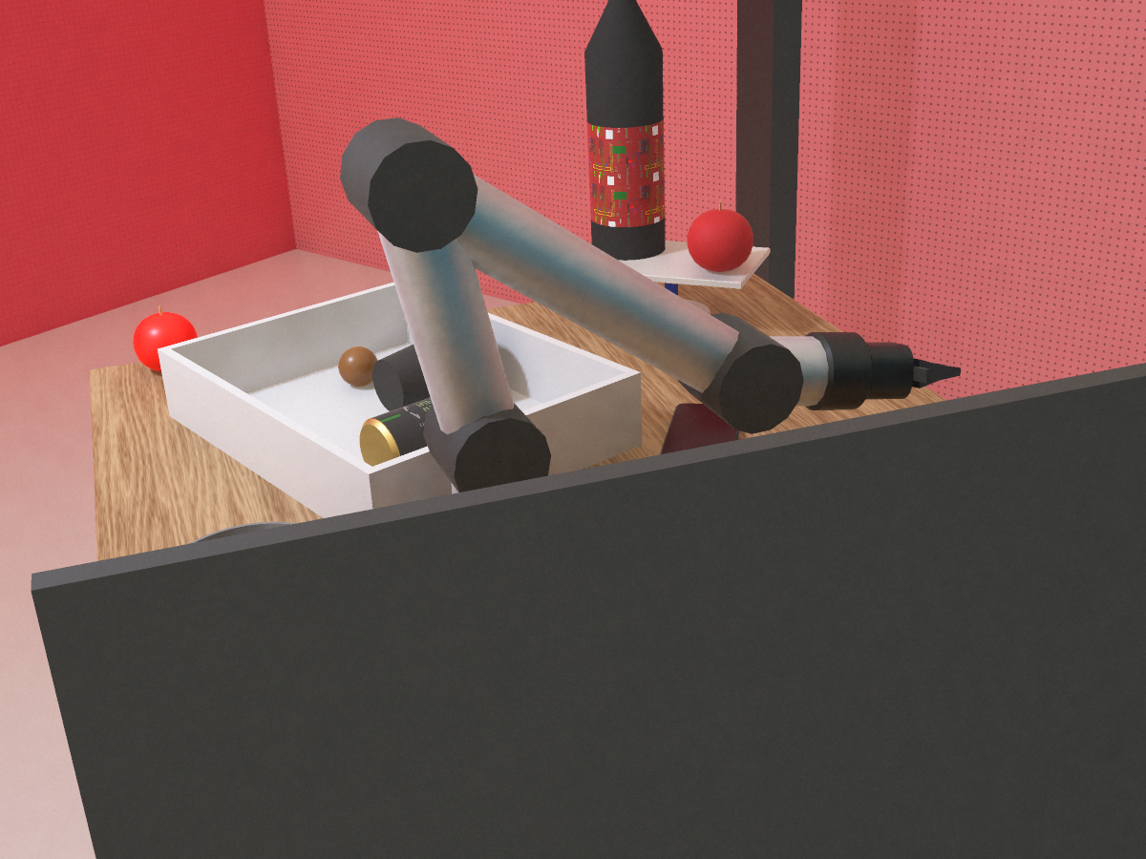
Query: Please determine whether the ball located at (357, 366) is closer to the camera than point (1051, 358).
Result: yep
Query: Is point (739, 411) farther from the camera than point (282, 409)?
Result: nope
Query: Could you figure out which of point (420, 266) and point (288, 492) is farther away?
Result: point (288, 492)
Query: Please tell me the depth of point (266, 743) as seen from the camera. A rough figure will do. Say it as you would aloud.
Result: eighty-five centimetres
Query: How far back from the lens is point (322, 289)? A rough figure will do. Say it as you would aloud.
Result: four hundred seventy-six centimetres
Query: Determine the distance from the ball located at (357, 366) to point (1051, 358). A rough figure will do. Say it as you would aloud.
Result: two hundred forty-two centimetres
